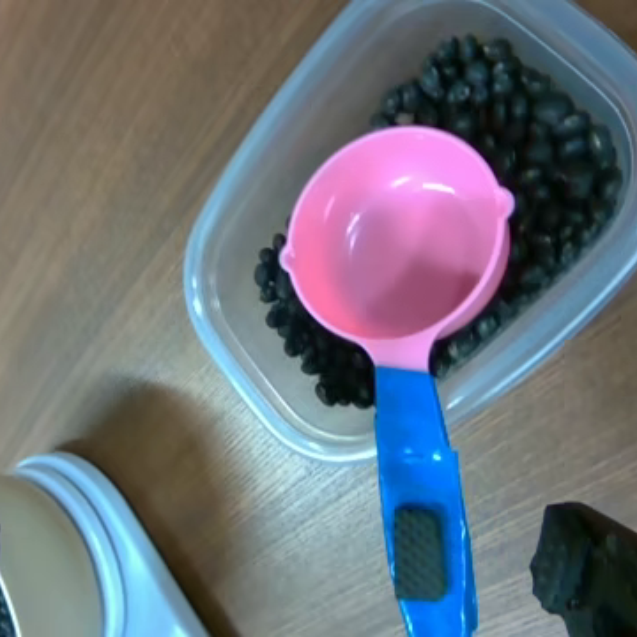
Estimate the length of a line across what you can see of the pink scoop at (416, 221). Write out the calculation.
Physical size: about 7.4 cm
Edges: (321, 323), (479, 155)
Size in the image = sqrt((479 - 321)^2 + (323 - 155)^2) = 231 px
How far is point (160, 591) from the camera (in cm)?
33.6
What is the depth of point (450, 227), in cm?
20.6
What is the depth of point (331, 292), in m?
0.211
